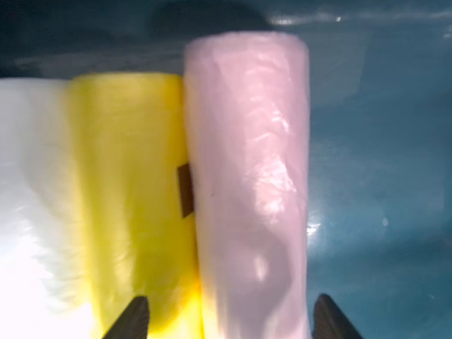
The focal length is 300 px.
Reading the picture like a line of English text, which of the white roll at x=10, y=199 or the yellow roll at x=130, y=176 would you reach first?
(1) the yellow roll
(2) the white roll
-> 2
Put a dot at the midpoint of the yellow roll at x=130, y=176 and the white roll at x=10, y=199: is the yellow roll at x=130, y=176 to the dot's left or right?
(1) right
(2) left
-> 1
